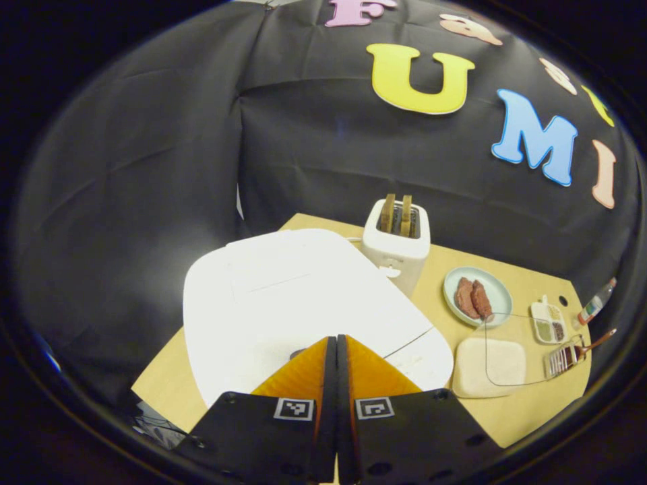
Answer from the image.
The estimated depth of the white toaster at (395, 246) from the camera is 15.4 inches.
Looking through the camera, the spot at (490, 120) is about 15.9 inches away.
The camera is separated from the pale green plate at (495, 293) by 18.1 inches.
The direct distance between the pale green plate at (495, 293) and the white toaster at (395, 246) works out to 15.6 inches.
